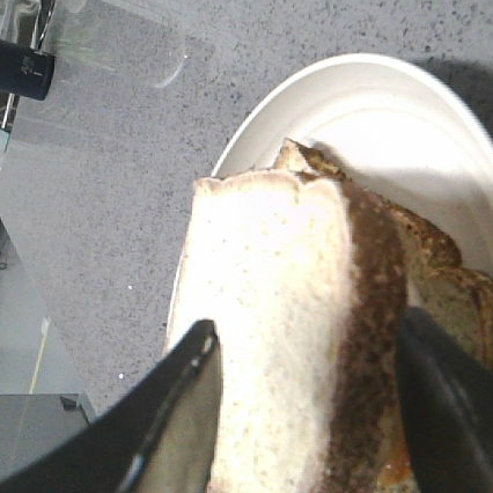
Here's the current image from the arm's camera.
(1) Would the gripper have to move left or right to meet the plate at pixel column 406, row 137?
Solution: Right
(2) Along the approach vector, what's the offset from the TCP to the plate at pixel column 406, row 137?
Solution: 10.1 cm
